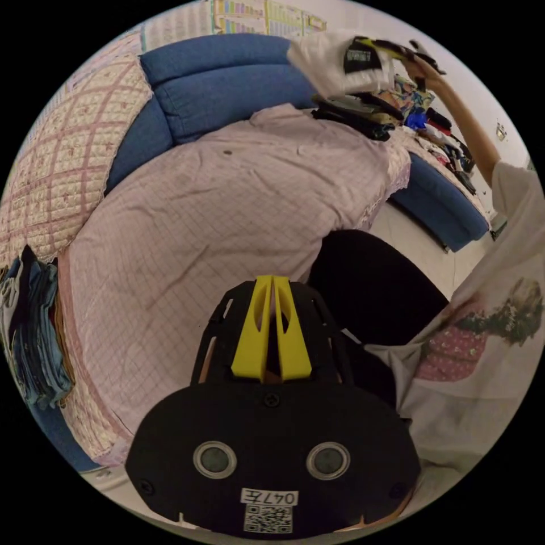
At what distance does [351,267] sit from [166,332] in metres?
0.46

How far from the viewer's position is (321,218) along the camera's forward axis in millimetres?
412

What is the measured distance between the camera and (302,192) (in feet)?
1.46

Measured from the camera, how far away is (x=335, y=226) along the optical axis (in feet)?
1.39

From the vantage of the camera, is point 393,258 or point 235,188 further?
point 235,188

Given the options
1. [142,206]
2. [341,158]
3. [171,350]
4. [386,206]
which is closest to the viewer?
[171,350]

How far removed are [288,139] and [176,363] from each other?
0.99 meters

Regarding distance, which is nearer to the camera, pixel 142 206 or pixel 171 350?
pixel 171 350

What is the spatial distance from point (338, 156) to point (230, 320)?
0.82 meters

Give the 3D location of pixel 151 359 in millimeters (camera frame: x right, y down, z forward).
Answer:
(-286, 186, 275)

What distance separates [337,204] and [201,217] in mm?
409

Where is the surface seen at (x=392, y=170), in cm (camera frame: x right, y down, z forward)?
(67.9, -62.5, 64.5)

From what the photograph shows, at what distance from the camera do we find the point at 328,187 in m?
0.47

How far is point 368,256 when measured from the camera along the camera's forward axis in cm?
35.4

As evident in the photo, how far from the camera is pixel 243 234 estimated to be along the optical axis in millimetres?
381

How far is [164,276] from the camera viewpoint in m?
0.34

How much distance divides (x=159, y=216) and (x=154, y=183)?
0.27 metres

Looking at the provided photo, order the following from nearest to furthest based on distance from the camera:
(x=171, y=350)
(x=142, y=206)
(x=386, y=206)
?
(x=171, y=350), (x=142, y=206), (x=386, y=206)

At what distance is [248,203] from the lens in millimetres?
423

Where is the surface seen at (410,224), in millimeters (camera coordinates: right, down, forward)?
(1705, -679, 1508)

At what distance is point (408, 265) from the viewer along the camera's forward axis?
349 mm

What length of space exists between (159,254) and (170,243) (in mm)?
44

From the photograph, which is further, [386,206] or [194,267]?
[386,206]
